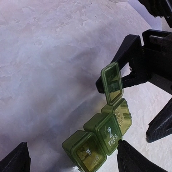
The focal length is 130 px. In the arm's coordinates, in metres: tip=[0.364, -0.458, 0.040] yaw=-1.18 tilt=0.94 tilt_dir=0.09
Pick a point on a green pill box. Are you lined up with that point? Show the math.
Green pill box: at (100, 138)
Going straight down, the gripper lands at: (73, 148)
Offset right in the image ~ 0.027 m
Offset up in the image ~ 0.007 m
Image right, in the arm's axes = (cos(yaw), sin(yaw)) = (cos(-1.18), sin(-1.18)) = (0.381, -0.925)
Image up, in the arm's axes = (-sin(yaw), cos(yaw)) = (0.925, 0.381)
Move = offset right * image right + offset up * image up = 0.027 * (0.381, -0.925) + 0.007 * (0.925, 0.381) = (0.017, -0.022) m
Goal = tip + move = (0.364, -0.458) + (0.017, -0.022) = (0.381, -0.480) m
Distance to move = sqrt(0.017**2 + (-0.022)**2) = 0.028 m
Lined up (within 0.02 m)? 0.028 >= 0.02, so no
